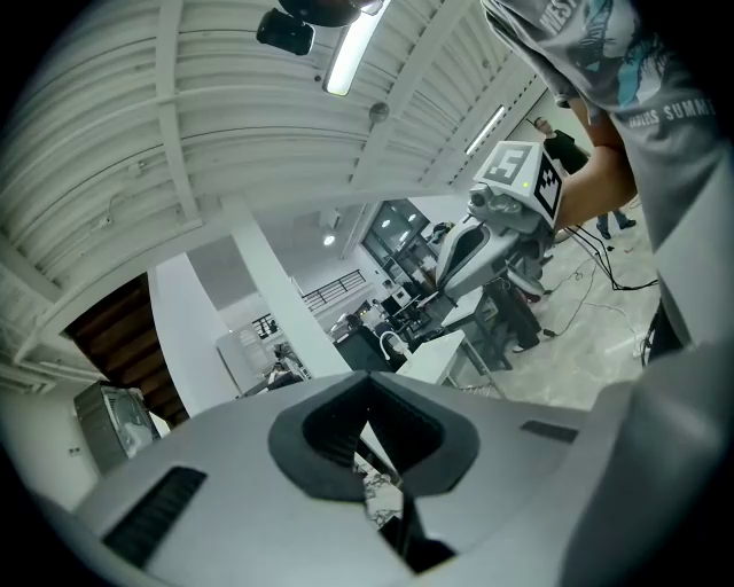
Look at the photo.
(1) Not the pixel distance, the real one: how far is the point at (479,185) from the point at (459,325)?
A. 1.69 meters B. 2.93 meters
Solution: A.
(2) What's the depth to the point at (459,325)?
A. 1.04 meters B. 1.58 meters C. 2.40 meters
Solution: B.
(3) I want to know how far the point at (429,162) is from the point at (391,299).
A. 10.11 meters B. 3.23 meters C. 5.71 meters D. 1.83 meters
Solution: B.
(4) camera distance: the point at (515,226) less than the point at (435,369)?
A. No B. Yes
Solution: B.
